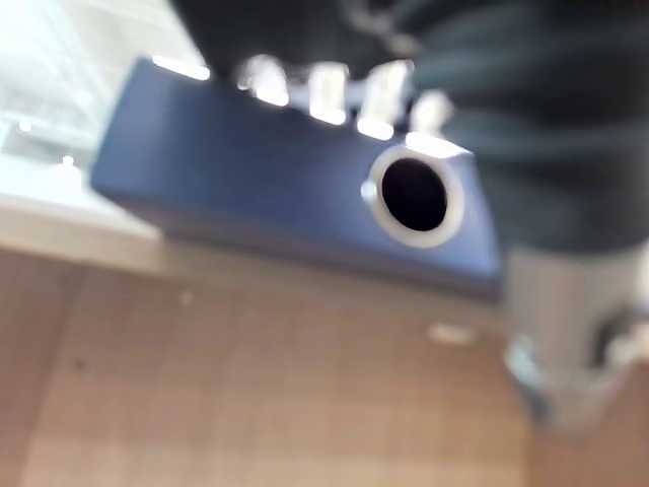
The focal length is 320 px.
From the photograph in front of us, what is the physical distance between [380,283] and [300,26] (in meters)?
0.098

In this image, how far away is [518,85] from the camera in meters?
0.047

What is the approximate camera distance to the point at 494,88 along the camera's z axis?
0.161 ft

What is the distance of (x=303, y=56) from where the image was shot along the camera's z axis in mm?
89

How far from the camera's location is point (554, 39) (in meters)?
0.042

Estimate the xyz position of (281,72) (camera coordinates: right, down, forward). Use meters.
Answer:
(-0.016, -0.062, 0.104)

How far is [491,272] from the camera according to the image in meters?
0.112

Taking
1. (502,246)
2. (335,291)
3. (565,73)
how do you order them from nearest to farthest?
(565,73) < (502,246) < (335,291)

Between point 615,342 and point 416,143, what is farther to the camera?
point 416,143

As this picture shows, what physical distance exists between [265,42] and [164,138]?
0.040 m

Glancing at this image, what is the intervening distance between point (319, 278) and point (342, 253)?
35mm

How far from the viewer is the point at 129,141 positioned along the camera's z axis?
3.68 inches

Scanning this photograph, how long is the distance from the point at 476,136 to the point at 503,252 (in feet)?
0.083

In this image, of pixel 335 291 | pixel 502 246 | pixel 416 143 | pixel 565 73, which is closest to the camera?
pixel 565 73

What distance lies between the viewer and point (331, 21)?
0.251 feet

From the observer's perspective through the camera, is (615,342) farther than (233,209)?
No

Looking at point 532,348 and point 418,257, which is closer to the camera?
point 532,348

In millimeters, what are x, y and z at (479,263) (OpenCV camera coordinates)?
(52, 1, 112)

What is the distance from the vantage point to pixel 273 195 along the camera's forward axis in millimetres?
98

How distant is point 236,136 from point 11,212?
10.6cm

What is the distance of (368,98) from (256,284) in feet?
0.289

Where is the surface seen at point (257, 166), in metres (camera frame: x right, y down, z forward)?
(-0.023, -0.030, 0.099)

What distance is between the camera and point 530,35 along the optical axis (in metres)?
0.043
